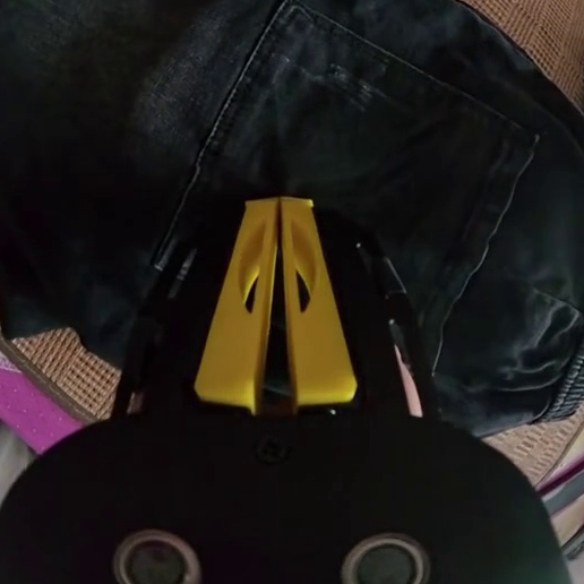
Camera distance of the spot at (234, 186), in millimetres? 179
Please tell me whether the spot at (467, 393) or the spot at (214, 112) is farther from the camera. spot at (467, 393)
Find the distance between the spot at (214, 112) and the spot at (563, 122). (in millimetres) 261
